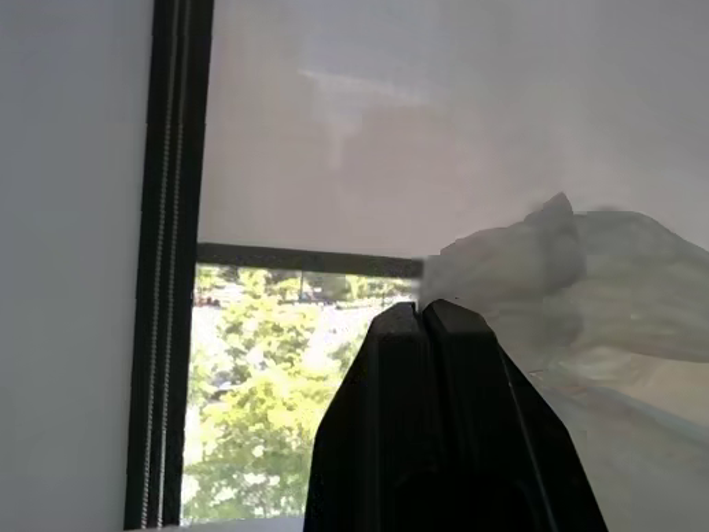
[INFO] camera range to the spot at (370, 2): 69 centimeters
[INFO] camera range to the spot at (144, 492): 64 centimeters
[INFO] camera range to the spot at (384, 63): 70 centimeters
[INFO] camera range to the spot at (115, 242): 62 centimeters
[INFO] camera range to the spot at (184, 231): 65 centimeters
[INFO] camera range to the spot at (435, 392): 7 centimeters
